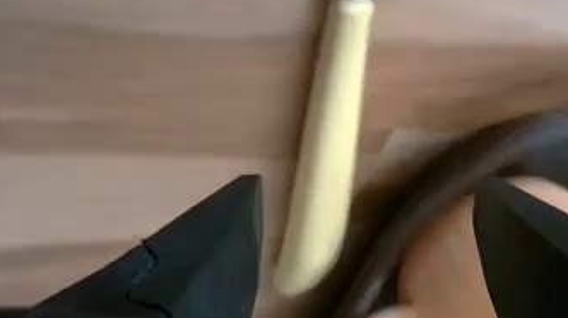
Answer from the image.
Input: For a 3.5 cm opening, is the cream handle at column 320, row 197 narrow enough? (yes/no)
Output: Yes
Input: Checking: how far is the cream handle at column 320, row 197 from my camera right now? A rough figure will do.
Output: 16 cm
